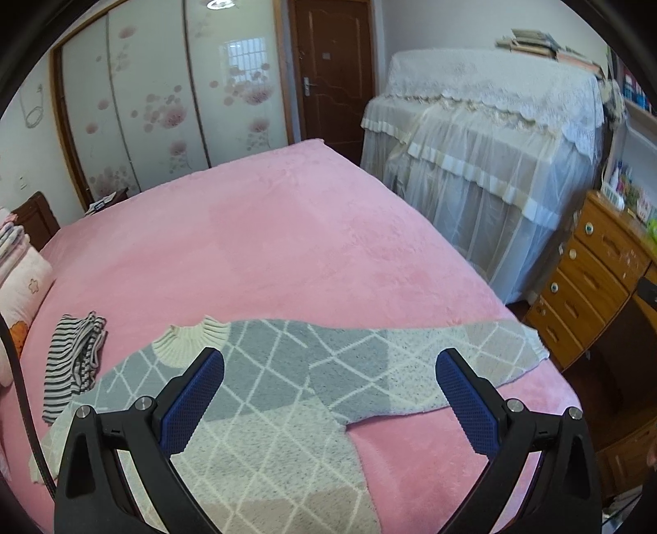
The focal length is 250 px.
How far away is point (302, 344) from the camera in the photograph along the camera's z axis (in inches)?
15.18

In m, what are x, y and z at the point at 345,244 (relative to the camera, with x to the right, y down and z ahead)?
(0.042, -0.077, 0.580)

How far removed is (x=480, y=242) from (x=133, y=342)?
1.291 meters

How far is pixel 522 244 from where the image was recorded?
74.1 centimetres

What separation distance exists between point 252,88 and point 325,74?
102.1 centimetres

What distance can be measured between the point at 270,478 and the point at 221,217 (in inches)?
29.23

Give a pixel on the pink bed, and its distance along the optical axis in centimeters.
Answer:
[267,247], 60.2 centimeters

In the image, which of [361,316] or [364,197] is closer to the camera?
[361,316]

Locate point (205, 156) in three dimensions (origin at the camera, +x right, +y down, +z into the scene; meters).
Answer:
(-1.011, -1.006, 1.737)

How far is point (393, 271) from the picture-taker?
50.4cm

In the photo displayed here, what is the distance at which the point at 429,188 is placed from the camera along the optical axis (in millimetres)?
1160

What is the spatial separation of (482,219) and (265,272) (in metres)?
0.937

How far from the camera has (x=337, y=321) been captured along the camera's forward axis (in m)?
0.425

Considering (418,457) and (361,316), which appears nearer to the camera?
(418,457)

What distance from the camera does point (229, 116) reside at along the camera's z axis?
5.224 ft

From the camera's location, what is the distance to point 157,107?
1293 mm

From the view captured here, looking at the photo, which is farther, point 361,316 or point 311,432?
point 361,316

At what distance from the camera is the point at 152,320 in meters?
0.454

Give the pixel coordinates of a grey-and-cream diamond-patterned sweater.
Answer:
[288, 382]
